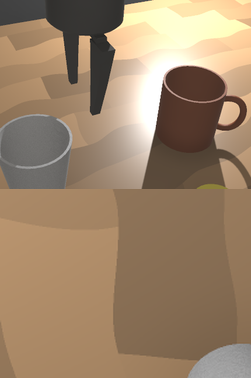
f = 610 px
please estimate depth for the spot at x=28, y=268
Give it in millimeters. Don't use digits. Three hundred two millimetres
please estimate depth for the spot at x=0, y=353
Give it in millimeters. Don't use digits. Three hundred twenty-three millimetres
please estimate depth for the spot at x=125, y=372
Give it in millimeters. Don't use digits. Three hundred twenty-four millimetres
please estimate depth for the spot at x=53, y=235
Give it in millimeters. Don't use digits. Two hundred ninety-four millimetres
please estimate depth for the spot at x=225, y=371
Give it in millimeters. Don't use digits. Two hundred eighty-seven millimetres
please estimate depth for the spot at x=55, y=359
Give it in millimeters. Don't use digits. Three hundred twenty-three millimetres
Taking depth into account, what's the distance between the spot at x=125, y=372 and the spot at x=28, y=268 in millimeters? Don't use digits. Seventy-four millimetres
